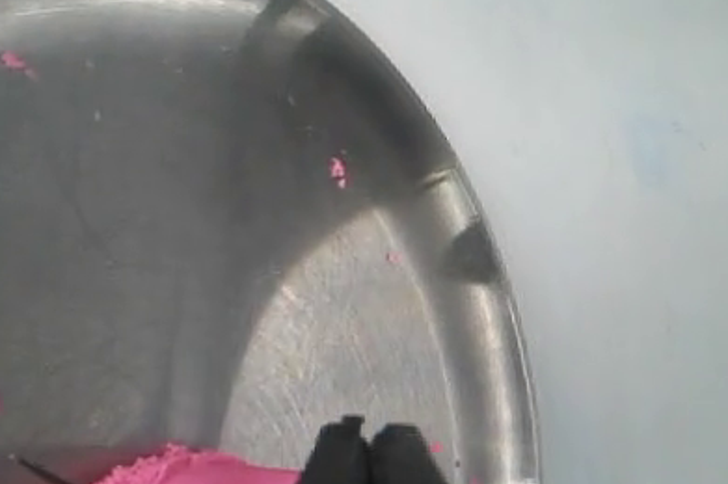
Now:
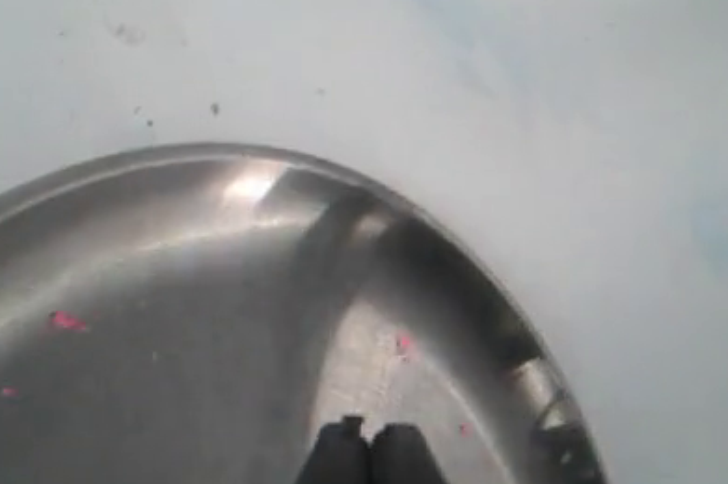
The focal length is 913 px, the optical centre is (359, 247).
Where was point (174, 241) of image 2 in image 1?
[123, 11]
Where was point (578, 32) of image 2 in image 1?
out of view
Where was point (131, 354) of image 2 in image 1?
[74, 109]
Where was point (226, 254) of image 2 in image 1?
[173, 38]
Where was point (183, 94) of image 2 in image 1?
out of view
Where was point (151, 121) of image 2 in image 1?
out of view
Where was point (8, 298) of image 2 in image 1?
out of view
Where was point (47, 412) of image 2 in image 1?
out of view
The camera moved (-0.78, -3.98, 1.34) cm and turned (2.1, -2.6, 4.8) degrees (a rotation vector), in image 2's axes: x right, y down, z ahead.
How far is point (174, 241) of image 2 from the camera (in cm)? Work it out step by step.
Match in image 1: (123, 11)
Lens distortion: small
With the camera's turn undone = (123, 11) rotated by (-2.1, 2.6, -4.8) degrees = (151, 67)
Disparity in y = 67 − 241 = -174 px
Pixels from centre = 67 − 247 = -180 px
Depth = (focal length × move down − pixels from centre × move ahead) / disparity = (913 × (-3.98) − (-180) × 1.34) / (-174) = (-3633.74 − (-241.2)) / (-174) = -3392.54 / (-174) = 19.5 cm
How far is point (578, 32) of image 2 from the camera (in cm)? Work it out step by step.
Match in image 1: out of view, so can't triangulate
Estimated depth ≈ 38.6 cm
